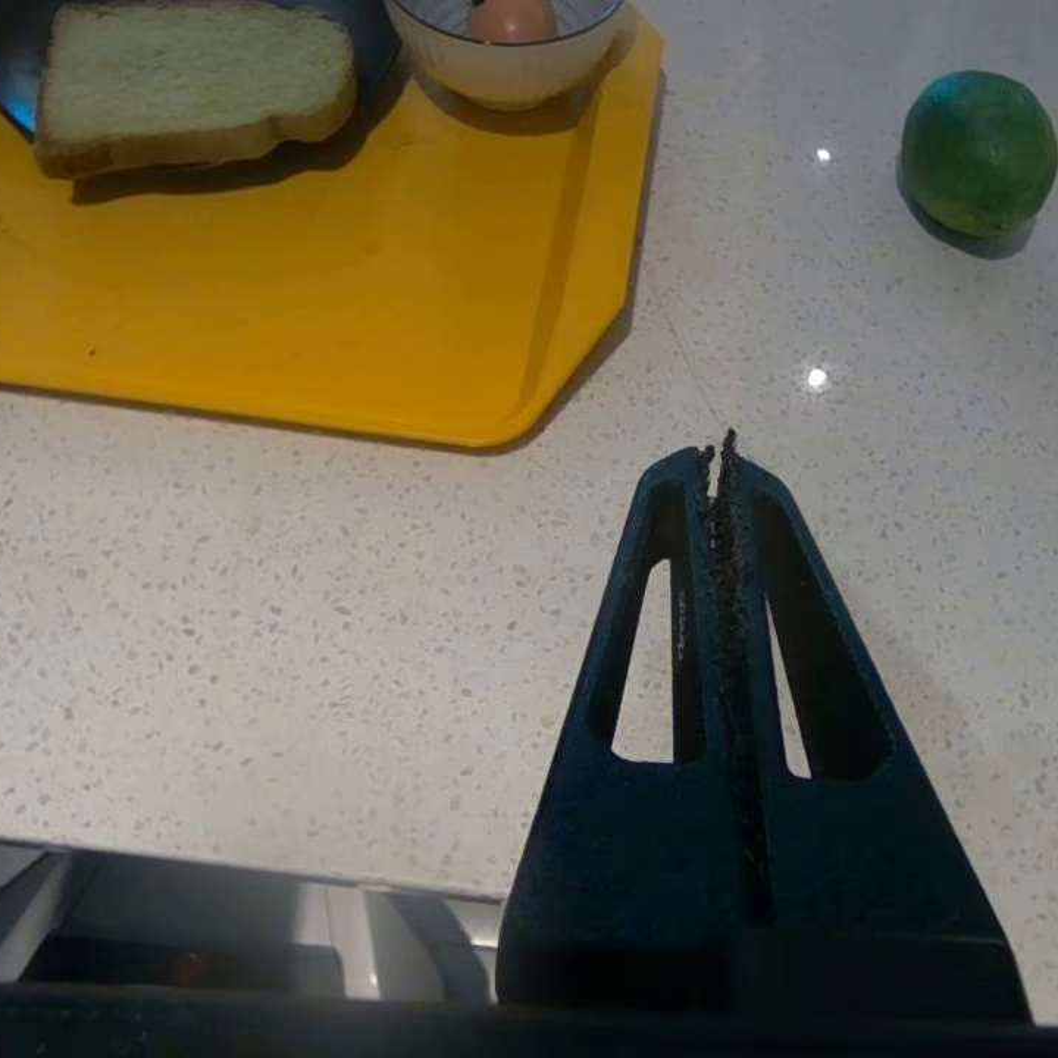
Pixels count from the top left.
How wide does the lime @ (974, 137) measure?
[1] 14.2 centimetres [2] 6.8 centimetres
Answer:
[2] 6.8 centimetres
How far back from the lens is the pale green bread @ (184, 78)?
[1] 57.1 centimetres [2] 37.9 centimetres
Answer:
[2] 37.9 centimetres
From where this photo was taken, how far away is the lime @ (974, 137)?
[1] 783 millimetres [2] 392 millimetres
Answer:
[2] 392 millimetres
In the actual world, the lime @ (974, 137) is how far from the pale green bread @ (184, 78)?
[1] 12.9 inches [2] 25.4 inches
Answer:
[1] 12.9 inches
